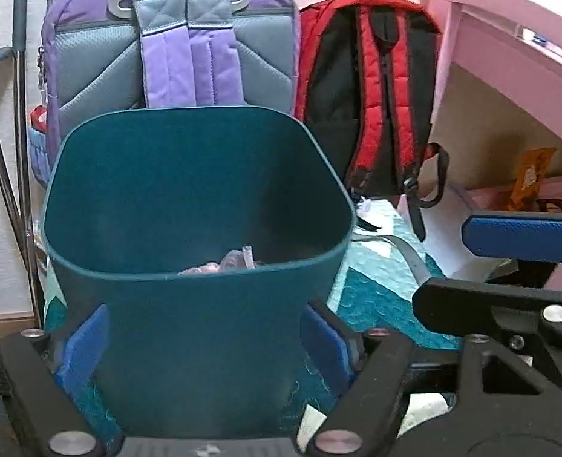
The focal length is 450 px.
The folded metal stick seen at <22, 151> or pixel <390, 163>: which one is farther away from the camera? pixel <390, 163>
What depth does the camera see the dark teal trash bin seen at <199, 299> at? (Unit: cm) 27.6 cm
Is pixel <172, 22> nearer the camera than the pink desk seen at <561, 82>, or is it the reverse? pixel <172, 22>
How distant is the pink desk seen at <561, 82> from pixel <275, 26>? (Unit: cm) 41.0 cm
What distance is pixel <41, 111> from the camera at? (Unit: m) 0.534 m
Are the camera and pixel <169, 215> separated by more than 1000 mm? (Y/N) N
